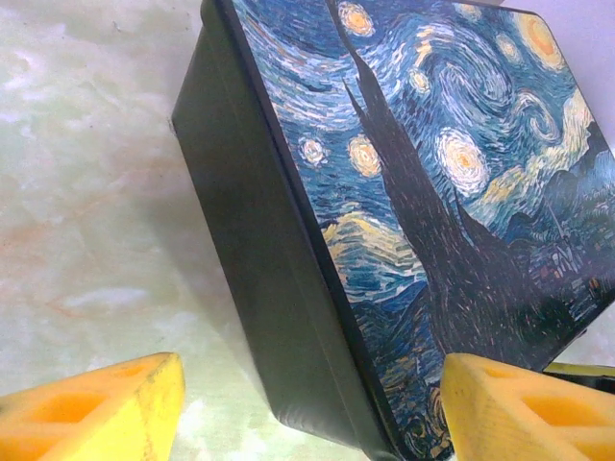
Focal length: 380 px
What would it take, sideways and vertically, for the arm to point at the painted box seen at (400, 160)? 0.032 m right; 0.026 m up
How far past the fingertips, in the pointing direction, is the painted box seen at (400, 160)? 0.068 m
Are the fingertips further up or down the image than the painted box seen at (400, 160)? down
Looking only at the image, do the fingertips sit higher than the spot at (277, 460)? yes
